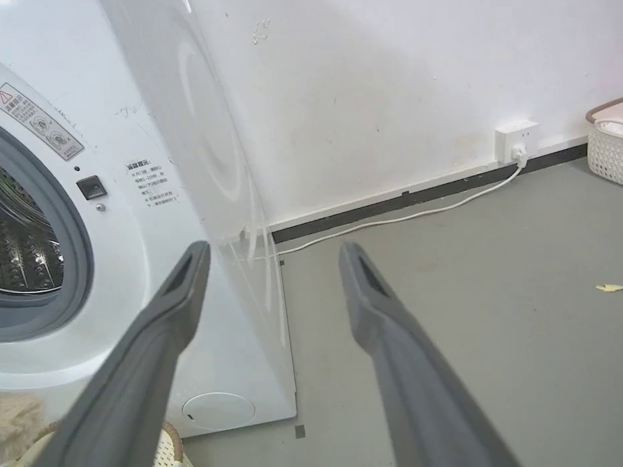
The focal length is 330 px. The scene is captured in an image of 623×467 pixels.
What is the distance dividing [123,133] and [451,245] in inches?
29.83

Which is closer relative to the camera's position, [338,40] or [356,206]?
[338,40]

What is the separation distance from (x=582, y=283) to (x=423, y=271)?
279 mm

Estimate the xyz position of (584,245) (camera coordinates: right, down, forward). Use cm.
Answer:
(56.1, 2.5, 73.9)

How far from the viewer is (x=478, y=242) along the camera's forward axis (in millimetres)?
814

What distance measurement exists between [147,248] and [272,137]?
1.882 feet

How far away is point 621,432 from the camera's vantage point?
46.4cm

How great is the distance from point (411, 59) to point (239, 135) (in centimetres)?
44.0

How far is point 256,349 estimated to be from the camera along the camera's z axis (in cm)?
42.8

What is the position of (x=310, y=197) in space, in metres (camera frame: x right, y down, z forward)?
(-0.005, -0.102, 0.930)

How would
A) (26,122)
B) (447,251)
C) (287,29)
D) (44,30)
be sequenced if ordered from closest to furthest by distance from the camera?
1. (44,30)
2. (26,122)
3. (287,29)
4. (447,251)

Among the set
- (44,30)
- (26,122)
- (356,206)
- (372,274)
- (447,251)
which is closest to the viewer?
(372,274)

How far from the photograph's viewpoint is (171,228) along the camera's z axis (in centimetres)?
31.3

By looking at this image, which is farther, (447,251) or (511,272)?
(447,251)

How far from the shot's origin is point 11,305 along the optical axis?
42.6 cm

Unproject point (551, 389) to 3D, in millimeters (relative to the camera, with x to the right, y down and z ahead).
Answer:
(358, 235, 528)

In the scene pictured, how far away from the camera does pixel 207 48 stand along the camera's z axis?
2.238 ft

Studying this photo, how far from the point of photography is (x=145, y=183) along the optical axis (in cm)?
28.5

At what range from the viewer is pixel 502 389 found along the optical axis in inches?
21.38

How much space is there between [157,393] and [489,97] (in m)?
0.99

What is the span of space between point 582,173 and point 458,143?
1.114 feet

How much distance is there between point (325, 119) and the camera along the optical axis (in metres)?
0.82

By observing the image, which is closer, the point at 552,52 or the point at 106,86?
the point at 106,86
